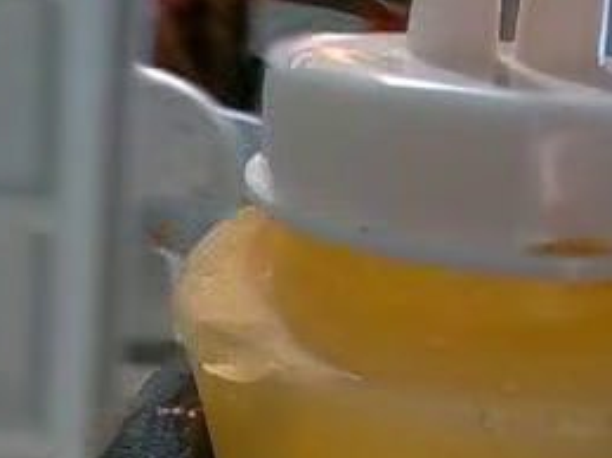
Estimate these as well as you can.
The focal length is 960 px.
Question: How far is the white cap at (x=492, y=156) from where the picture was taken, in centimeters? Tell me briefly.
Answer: Along the camera's viewing axis, the white cap at (x=492, y=156) is 6.1 centimeters out.

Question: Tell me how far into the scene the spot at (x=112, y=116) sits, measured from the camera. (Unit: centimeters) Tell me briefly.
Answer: Along the camera's viewing axis, the spot at (x=112, y=116) is 85.2 centimeters out.

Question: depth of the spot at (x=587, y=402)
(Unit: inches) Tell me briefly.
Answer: Relative to the camera, the spot at (x=587, y=402) sits at a depth of 2.3 inches.

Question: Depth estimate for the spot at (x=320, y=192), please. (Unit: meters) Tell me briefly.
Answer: Relative to the camera, the spot at (x=320, y=192) sits at a depth of 0.066 meters.

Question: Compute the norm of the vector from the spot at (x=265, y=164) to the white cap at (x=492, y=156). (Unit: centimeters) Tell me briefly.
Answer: The Euclidean distance from the spot at (x=265, y=164) to the white cap at (x=492, y=156) measures 1.8 centimeters.

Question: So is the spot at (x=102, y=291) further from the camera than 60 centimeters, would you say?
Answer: yep

